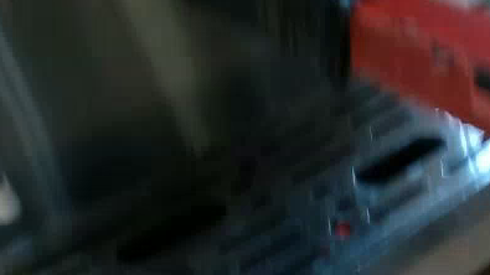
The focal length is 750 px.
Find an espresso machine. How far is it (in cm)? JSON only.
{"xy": [213, 219], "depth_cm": 33.8}
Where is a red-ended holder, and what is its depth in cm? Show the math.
Position in the image: (450, 57)
Endpoints: (438, 108), (478, 9)
Apparent size = √((478 − 438)² + (108 − 9)²) = 107 px
Physical size ≈ 2.3 cm
Depth = focal length × physical size ÷ apparent size = 750 × 2.3 ÷ 107 = 16.1 cm
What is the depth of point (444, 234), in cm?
32.8
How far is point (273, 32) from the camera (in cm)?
18.7
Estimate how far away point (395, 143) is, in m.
0.377
